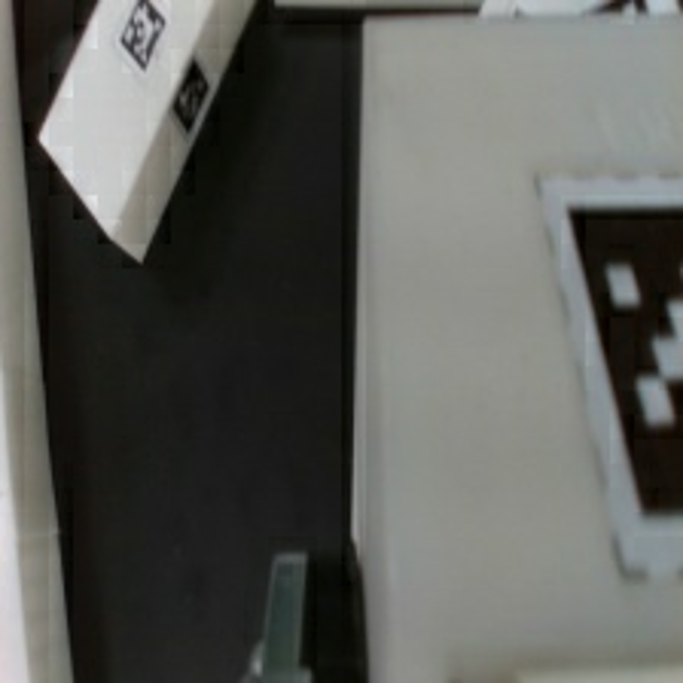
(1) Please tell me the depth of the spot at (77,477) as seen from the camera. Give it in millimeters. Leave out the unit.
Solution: 276
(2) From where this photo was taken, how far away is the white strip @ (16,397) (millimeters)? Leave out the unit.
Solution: 264
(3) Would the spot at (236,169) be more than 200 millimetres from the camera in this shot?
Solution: Yes
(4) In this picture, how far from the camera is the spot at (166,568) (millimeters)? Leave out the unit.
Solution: 264
